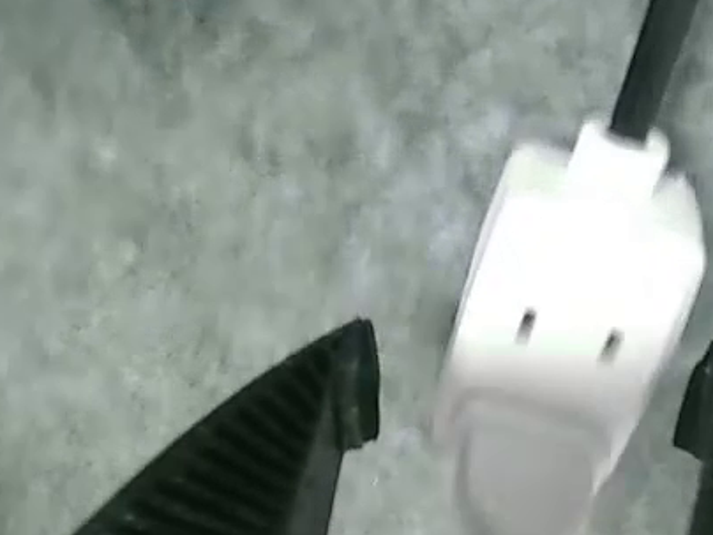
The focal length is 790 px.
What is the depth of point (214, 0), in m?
0.122
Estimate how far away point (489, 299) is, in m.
0.116
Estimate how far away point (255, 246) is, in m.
0.147
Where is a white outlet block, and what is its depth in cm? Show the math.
Pixel: (577, 274)
Edge pixels: (453, 330), (649, 395)
Apparent size = √((649 - 453)² + (395 - 330)²) = 206 px
True size ≈ 3.1 cm
Distance = focal length × true size / apparent size = 790 × 3.1 / 206 = 11.9 cm
